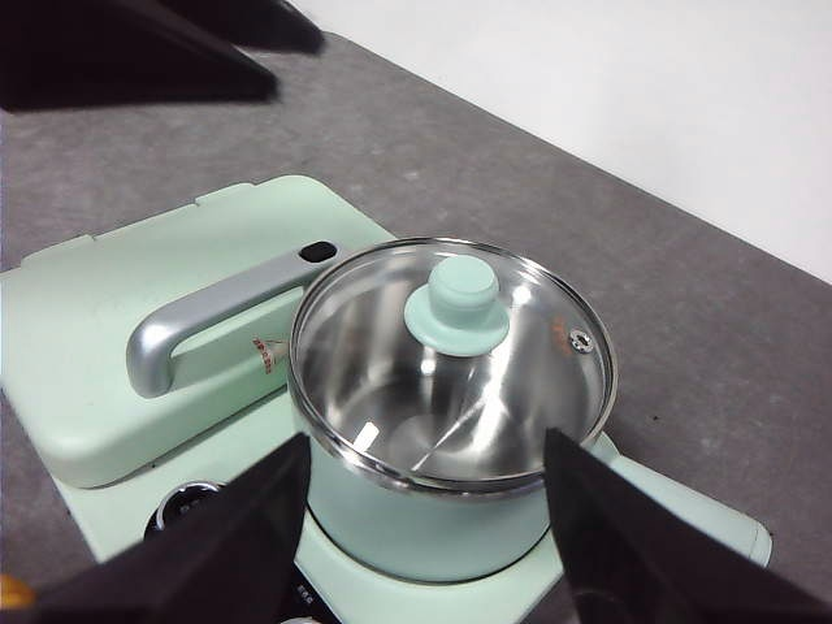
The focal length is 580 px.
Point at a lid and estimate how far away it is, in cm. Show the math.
Position in the image: (503, 338)
Endpoints: (291, 366), (615, 366)
Span in the image = 615 - 291 = 324 px
True span ≈ 15.3 cm
Distance = focal length * true span / span in the image = 580 * 15.3 / 324 = 27.4 cm
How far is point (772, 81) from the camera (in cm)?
56.3
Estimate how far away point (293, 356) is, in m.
0.274
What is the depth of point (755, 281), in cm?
58.6
